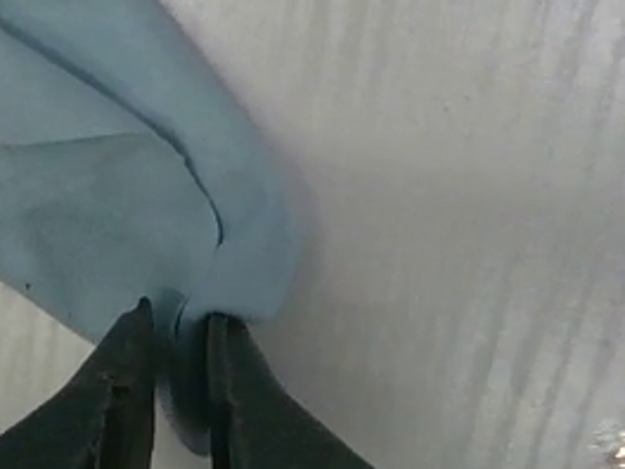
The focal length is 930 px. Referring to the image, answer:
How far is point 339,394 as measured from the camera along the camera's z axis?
0.153 metres

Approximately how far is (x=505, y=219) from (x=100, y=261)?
6.3cm

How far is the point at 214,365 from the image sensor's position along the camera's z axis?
120 millimetres

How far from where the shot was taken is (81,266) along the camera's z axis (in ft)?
0.482

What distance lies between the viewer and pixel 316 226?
0.474 ft

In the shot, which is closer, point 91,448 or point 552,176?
point 91,448

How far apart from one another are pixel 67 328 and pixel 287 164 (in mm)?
47

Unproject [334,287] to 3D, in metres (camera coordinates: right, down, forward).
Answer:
(0.003, 0.008, 0.147)

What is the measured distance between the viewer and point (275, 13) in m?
0.138

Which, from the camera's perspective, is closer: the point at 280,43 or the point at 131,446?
the point at 131,446

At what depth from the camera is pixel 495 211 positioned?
14.5 cm

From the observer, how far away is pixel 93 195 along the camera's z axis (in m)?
0.143

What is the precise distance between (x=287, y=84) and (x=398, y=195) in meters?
0.024

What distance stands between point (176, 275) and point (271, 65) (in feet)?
0.118

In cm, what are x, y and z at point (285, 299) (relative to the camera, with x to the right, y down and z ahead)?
(-0.5, 1.0, 14.7)

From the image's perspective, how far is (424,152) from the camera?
0.469 feet

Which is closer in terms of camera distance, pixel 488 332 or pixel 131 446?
pixel 131 446

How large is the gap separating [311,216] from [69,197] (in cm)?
3.8

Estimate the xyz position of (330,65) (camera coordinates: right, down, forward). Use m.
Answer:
(0.002, -0.025, 0.140)

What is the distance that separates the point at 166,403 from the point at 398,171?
0.054m

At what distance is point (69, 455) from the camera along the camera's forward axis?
0.088 m
